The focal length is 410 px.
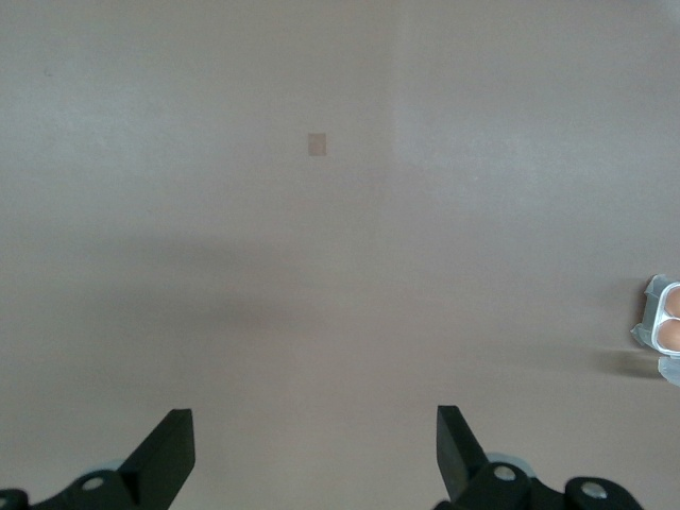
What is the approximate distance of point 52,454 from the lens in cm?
63.2

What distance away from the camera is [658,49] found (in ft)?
1.716

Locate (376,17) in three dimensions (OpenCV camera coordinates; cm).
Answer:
(4.3, -31.1, 52.6)

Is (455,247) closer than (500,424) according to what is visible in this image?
Yes

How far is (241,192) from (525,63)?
1.349 feet

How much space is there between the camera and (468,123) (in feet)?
1.784

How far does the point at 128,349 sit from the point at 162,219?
0.660 ft

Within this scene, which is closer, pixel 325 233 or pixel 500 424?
pixel 325 233

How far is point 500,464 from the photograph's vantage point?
10.8 cm

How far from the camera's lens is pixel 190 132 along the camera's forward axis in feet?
1.820

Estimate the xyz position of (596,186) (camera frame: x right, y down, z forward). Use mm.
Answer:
(342, -99, 552)

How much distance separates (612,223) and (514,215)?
0.443 feet

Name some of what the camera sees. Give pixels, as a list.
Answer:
- box [665, 324]

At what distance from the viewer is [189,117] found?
0.552 m

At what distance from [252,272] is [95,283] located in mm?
231

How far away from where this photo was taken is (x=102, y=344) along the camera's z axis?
1.982ft

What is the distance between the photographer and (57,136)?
560 mm
